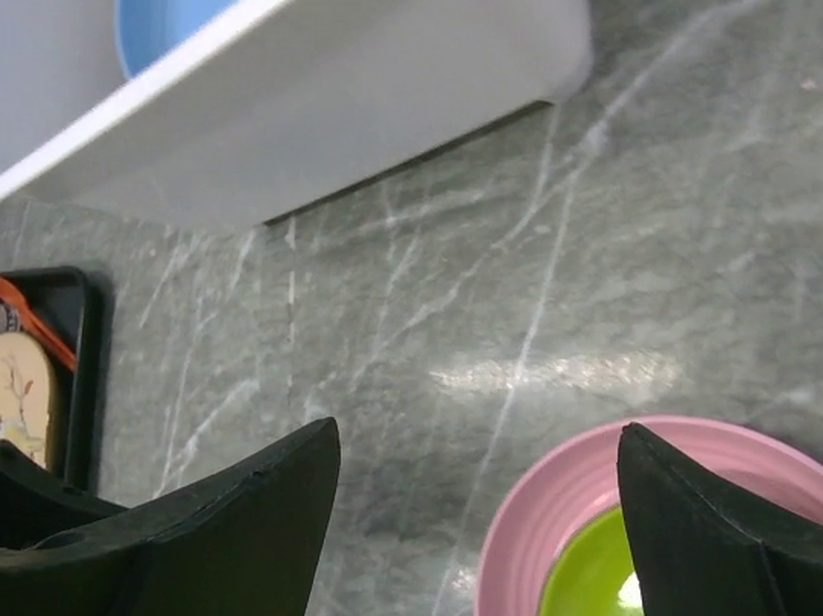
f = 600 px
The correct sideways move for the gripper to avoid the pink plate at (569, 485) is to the left.
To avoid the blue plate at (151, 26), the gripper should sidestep right.
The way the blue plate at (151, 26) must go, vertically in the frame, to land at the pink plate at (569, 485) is down.
